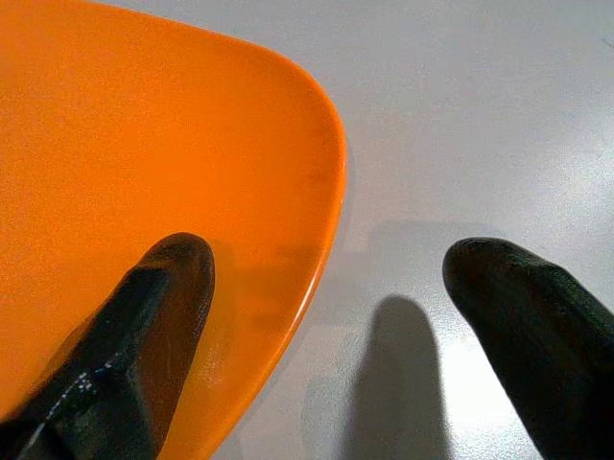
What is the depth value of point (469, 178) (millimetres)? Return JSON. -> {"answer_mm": 137}
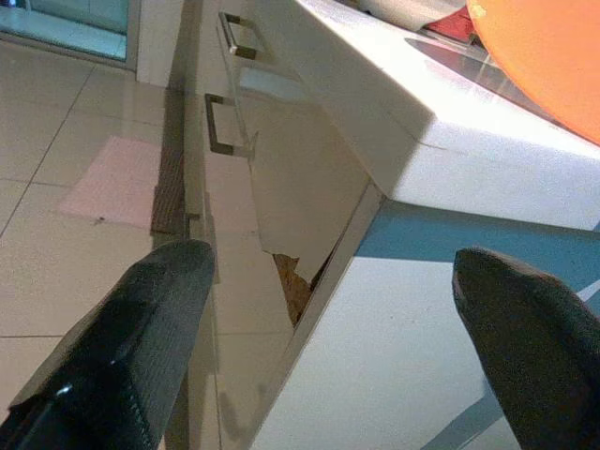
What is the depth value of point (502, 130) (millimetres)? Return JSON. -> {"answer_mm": 141}
